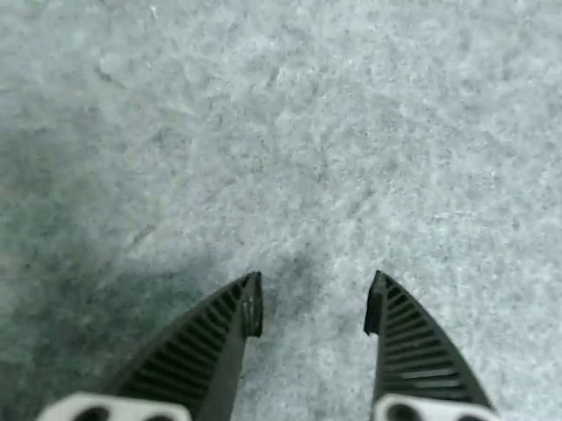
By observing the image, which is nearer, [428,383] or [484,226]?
[428,383]

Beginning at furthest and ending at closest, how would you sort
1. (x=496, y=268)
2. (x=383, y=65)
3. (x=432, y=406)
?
1. (x=383, y=65)
2. (x=496, y=268)
3. (x=432, y=406)

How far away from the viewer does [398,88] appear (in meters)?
0.180

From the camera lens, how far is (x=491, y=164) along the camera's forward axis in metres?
0.171

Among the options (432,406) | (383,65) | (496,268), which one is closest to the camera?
(432,406)

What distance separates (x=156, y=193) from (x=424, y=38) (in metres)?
0.143

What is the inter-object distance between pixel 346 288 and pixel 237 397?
0.180ft

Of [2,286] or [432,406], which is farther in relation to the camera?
[2,286]

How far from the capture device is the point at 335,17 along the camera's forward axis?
0.190 meters

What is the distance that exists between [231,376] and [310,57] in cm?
14.1

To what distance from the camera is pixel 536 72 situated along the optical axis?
189 millimetres

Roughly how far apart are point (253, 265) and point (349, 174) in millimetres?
54

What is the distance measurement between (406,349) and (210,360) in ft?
0.149

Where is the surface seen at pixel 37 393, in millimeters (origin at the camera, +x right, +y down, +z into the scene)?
(-86, 62, 133)

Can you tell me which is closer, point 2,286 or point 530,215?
point 2,286

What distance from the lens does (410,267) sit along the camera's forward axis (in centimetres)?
15.5

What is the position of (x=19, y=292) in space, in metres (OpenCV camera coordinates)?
(-0.098, 0.030, 0.143)

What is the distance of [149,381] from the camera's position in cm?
8.3

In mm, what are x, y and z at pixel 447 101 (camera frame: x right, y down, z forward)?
(70, -49, 179)

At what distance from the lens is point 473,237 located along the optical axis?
0.526ft

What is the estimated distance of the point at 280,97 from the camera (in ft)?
0.572

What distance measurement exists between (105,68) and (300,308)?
132 millimetres

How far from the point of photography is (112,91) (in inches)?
6.71
